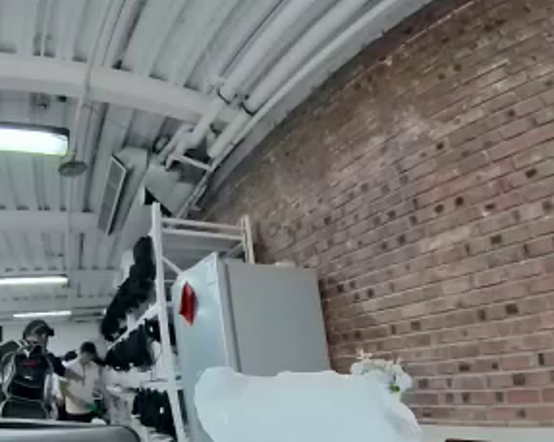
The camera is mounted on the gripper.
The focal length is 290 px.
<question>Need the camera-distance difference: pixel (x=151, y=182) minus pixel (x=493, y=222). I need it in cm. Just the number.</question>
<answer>149.3</answer>
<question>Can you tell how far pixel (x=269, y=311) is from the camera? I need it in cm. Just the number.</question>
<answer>113.7</answer>
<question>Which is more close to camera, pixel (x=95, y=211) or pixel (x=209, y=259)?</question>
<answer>pixel (x=209, y=259)</answer>
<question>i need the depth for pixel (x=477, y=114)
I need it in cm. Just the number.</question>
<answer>100.9</answer>
